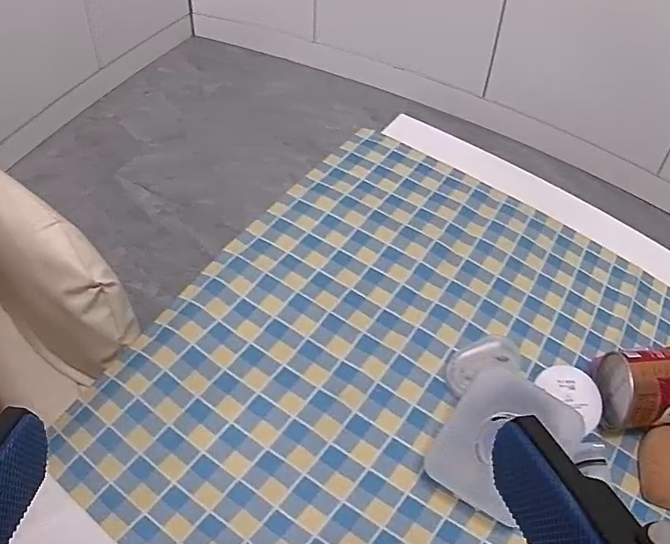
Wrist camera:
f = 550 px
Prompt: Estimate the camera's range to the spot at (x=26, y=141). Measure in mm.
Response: 1127 millimetres

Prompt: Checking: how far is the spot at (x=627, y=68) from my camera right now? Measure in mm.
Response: 977 millimetres

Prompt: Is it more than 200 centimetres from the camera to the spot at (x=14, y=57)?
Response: nope

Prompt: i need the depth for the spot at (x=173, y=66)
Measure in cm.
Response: 138.8 centimetres

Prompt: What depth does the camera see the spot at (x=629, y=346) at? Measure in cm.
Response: 38.3 centimetres

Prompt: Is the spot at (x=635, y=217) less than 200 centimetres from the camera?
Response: yep

